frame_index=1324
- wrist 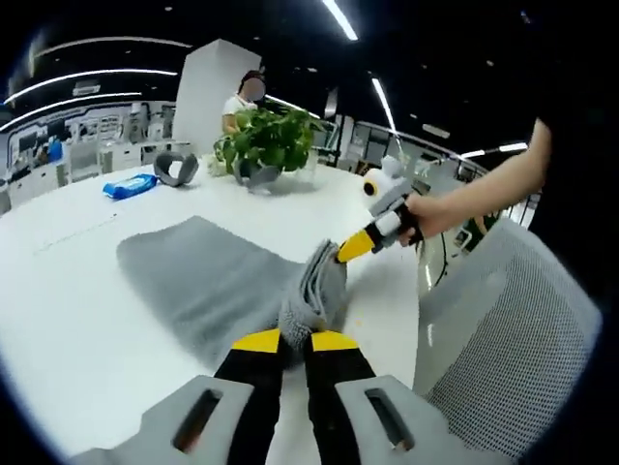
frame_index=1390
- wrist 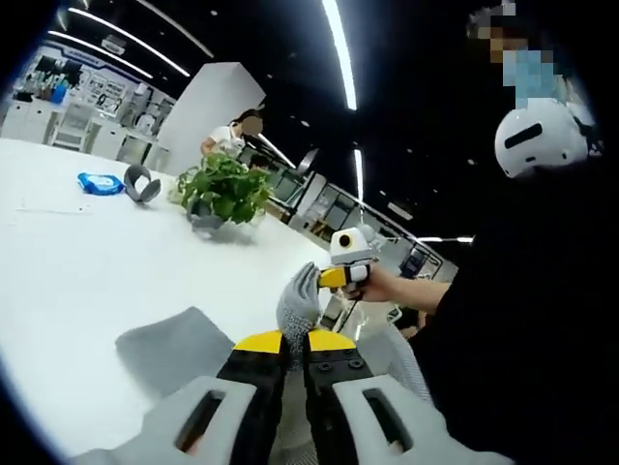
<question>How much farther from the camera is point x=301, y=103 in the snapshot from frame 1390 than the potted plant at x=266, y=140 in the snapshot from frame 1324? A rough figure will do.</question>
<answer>106 inches</answer>
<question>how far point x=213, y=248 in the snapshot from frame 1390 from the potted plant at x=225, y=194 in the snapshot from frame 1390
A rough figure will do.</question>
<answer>around 8 inches</answer>
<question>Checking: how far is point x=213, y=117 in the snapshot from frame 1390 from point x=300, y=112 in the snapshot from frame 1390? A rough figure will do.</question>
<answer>around 70 inches</answer>
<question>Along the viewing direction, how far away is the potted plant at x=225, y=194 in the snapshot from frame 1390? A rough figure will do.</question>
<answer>around 27 inches</answer>
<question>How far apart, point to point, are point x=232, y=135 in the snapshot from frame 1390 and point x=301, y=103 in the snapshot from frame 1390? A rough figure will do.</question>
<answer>around 96 inches</answer>
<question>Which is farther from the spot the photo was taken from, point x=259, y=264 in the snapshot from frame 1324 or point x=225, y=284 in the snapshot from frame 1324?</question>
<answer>point x=259, y=264 in the snapshot from frame 1324</answer>
